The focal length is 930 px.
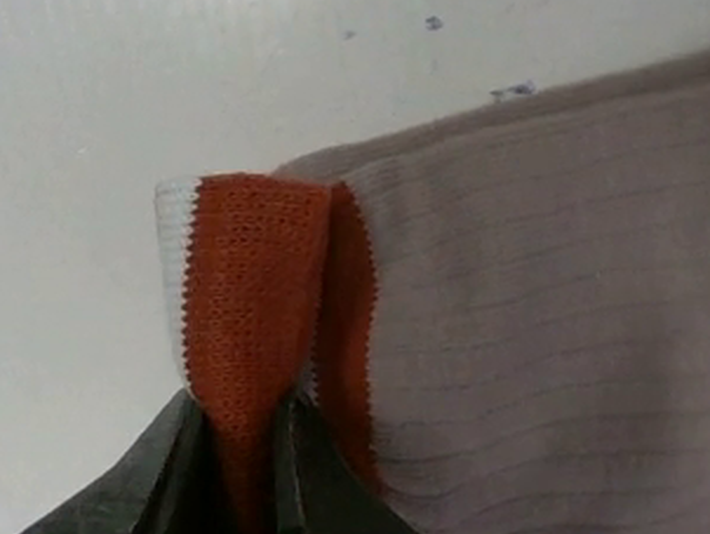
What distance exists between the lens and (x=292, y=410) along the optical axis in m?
0.131

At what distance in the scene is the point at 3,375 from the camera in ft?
0.575

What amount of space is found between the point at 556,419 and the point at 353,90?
0.063 m

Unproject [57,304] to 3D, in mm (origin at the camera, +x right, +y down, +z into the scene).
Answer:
(-56, 7, 170)

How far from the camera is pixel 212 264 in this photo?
0.127m

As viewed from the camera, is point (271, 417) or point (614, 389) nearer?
point (271, 417)

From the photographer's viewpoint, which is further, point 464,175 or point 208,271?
point 464,175

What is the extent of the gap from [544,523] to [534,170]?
6.0 cm

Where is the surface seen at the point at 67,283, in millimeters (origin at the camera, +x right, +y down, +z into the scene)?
(-54, 3, 168)

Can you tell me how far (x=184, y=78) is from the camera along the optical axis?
15.5 cm

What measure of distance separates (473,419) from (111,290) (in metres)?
0.069

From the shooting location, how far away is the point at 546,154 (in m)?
0.146

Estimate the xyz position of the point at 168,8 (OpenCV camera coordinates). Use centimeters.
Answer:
(-3.1, -4.3, 15.3)

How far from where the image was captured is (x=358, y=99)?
151 millimetres

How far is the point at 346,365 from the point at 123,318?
0.046 meters

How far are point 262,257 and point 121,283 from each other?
0.048 metres

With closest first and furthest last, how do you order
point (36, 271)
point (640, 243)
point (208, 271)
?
point (208, 271) → point (640, 243) → point (36, 271)

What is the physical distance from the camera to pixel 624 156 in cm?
14.5

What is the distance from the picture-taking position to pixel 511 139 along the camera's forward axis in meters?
0.147

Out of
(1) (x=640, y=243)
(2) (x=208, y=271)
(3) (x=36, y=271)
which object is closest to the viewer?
(2) (x=208, y=271)

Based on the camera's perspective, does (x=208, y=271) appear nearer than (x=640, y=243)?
Yes

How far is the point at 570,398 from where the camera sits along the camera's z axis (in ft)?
0.505

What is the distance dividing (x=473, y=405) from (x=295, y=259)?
43 millimetres
